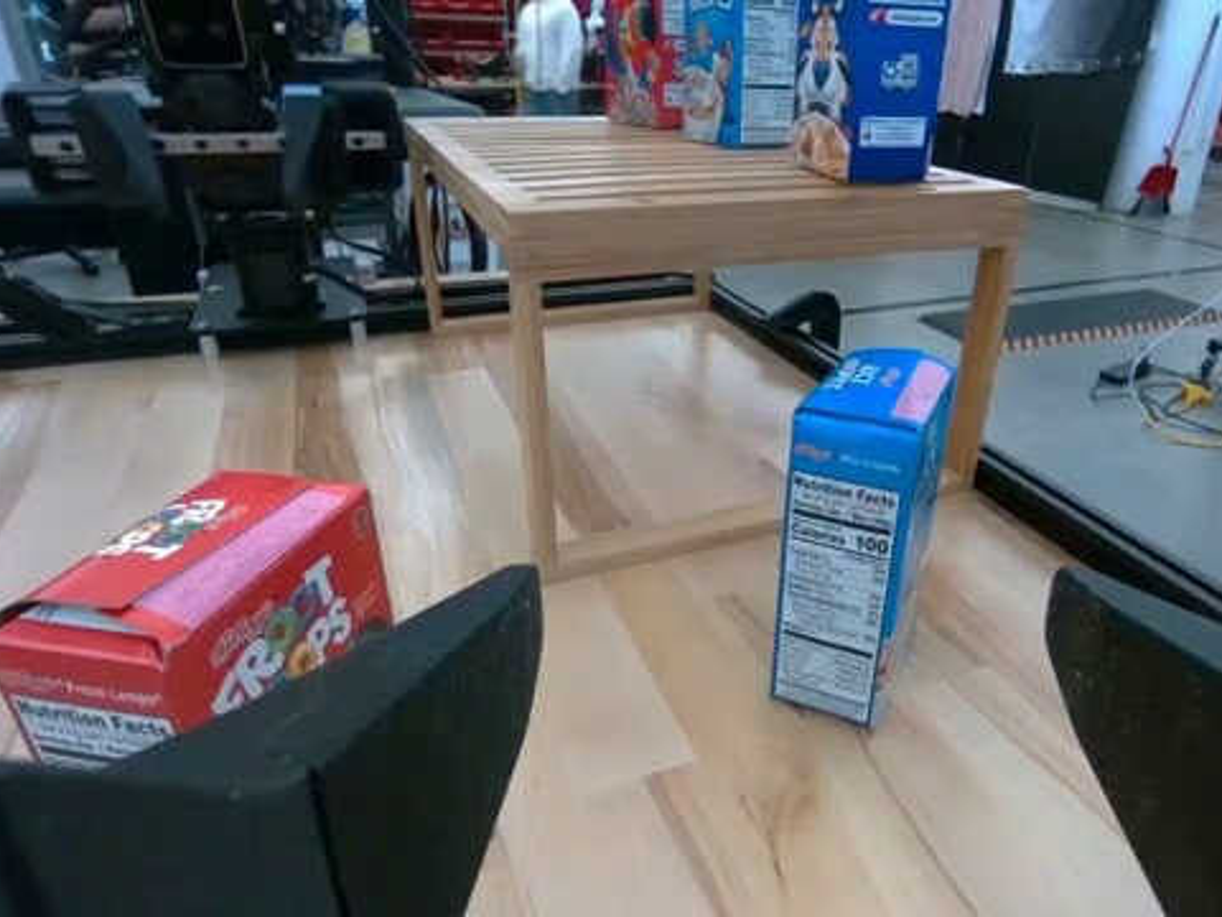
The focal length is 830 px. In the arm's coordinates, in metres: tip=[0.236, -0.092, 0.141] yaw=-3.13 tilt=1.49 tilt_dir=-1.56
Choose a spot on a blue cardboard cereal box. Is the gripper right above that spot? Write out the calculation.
Blue cardboard cereal box: pixel (754, 118)
Where the gripper would land: below the image
Offset right in the image ≈ 0.008 m
Offset up in the image ≈ 0.447 m
Image right, in the arm's axes = (cos(yaw), sin(yaw)) = (cos(-3.13), sin(-3.13)) = (-1.000, -0.012)
Image up, in the arm's axes = (-sin(yaw), cos(yaw)) = (0.012, -1.000)
Move = offset right × image right + offset up × image up = 0.008 × (-1.000, -0.012) + 0.447 × (0.012, -1.000) = (-0.003, -0.447) m
Target = tip + move = (0.236, -0.092) + (-0.003, -0.447) = (0.233, -0.539) m
Length of the move = √((-0.003)² + (-0.447)²) = 0.447 m
Lined up (within 0.02 m)? 0.447 ≥ 0.02, so no
